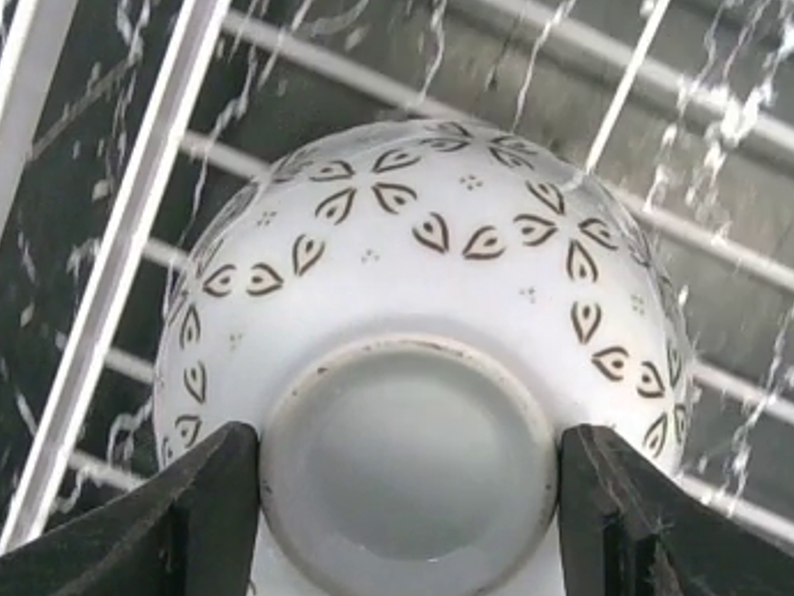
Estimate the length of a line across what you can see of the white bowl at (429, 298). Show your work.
True span ≈ 8.1 cm
Opposite edges: (198, 241), (555, 490)
Span in pixels = √((555 − 198)² + (490 − 241)²) = 435 px
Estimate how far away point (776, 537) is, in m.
0.26
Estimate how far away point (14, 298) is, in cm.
24.8
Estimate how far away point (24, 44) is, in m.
0.23
